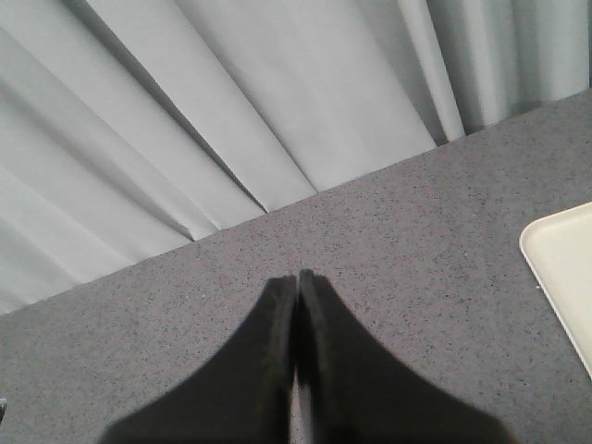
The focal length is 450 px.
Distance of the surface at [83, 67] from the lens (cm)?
I'd say 52.4 cm.

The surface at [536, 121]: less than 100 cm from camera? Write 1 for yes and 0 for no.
1

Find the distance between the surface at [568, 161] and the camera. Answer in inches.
The depth is 21.9 in.

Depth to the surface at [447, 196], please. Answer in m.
The camera is 0.601 m from the surface at [447, 196].

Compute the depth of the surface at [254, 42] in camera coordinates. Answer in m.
That's 0.549 m.

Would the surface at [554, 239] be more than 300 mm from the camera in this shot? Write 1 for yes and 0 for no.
1

